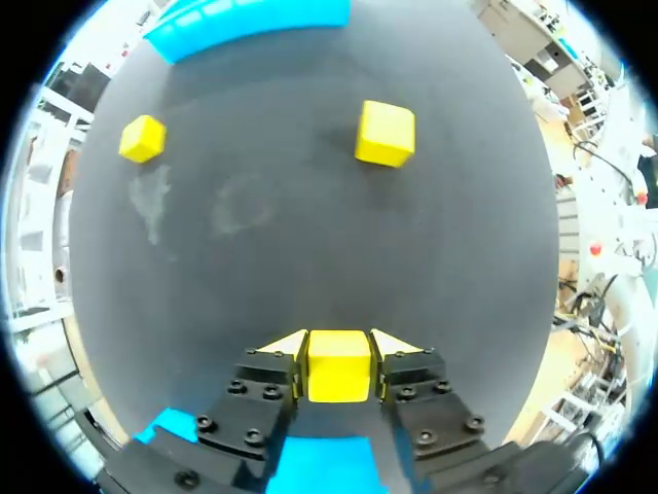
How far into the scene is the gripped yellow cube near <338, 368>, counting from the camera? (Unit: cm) Depth: 9 cm.
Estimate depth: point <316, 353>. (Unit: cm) Looks like 10 cm.
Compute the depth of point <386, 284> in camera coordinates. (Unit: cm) The depth is 14 cm.
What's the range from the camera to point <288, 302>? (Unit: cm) About 14 cm from the camera.
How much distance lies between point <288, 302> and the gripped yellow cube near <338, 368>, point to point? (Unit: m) That's roughly 0.06 m.
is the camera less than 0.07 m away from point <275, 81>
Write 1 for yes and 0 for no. 0
